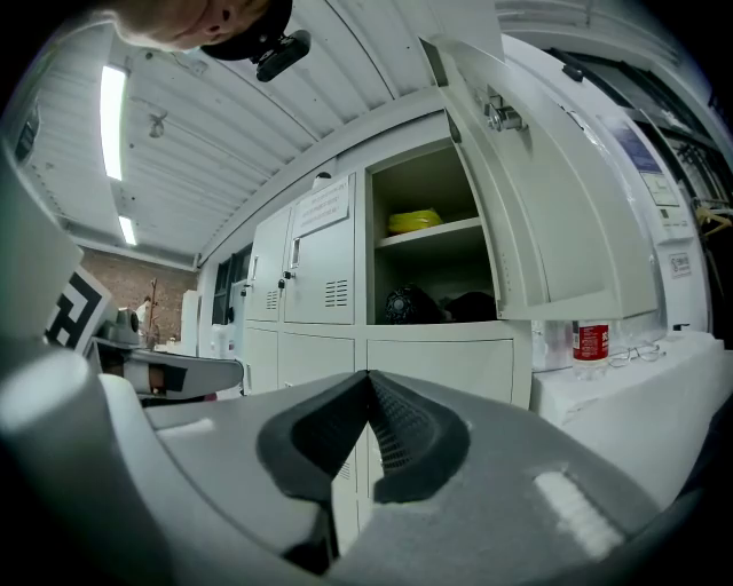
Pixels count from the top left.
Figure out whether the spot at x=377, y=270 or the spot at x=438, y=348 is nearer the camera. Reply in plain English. It's the spot at x=438, y=348.
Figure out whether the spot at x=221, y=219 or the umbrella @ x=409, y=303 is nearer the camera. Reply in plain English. It's the umbrella @ x=409, y=303.
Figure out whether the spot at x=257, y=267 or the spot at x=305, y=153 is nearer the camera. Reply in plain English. It's the spot at x=257, y=267.
